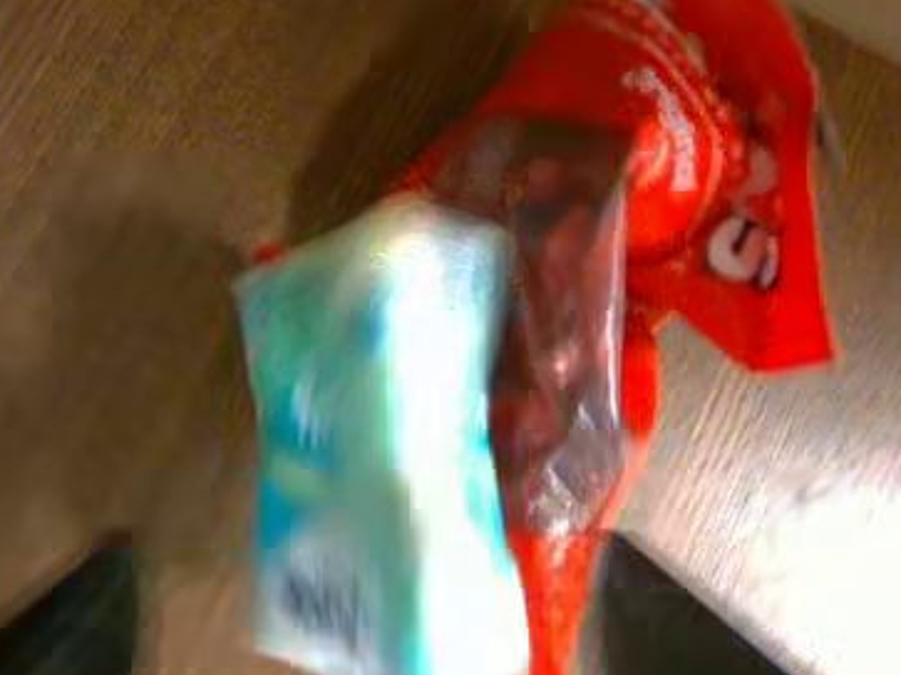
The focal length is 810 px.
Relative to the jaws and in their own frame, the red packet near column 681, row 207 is 66 millimetres right, 15 millimetres up and 86 millimetres forward.
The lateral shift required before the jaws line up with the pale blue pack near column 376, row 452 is 2 millimetres right.
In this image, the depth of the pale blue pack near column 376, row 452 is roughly 136 millimetres.
